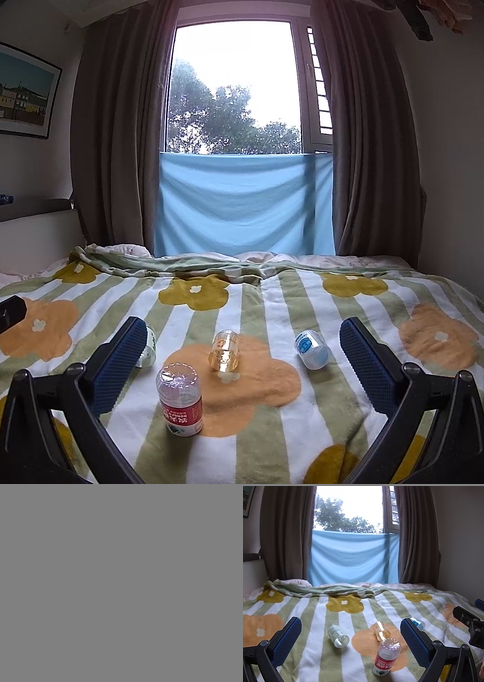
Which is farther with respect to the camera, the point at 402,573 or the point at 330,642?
the point at 402,573

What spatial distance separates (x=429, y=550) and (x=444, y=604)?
2.670 feet

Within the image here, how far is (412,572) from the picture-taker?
141.9 centimetres

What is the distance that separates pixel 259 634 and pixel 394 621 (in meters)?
0.70

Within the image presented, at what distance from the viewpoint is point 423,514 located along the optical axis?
113.1 centimetres

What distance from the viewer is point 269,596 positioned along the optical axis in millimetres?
651

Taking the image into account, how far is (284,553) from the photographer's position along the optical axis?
957 mm

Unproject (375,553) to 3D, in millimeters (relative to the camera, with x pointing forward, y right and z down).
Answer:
(1360, 149, -356)

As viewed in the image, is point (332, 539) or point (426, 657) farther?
point (332, 539)

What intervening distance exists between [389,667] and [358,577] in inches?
43.27

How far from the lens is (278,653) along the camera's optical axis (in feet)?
0.18

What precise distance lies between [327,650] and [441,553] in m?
1.53

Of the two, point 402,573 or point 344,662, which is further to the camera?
point 402,573

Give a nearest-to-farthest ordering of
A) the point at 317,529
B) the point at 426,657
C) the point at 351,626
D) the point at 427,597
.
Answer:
the point at 426,657 → the point at 351,626 → the point at 427,597 → the point at 317,529

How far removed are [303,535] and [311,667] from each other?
1.15 meters

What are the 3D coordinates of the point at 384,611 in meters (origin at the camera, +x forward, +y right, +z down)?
(0.727, 0.133, 0.172)

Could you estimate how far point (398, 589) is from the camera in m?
1.09

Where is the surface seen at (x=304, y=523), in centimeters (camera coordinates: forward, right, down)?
(100.8, -59.7, -63.6)

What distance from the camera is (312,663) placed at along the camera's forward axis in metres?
0.32

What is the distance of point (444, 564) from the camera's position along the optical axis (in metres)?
1.19

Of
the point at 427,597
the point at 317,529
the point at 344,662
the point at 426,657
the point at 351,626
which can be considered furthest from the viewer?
the point at 317,529

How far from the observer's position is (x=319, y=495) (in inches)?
42.83

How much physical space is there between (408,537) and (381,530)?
335 mm
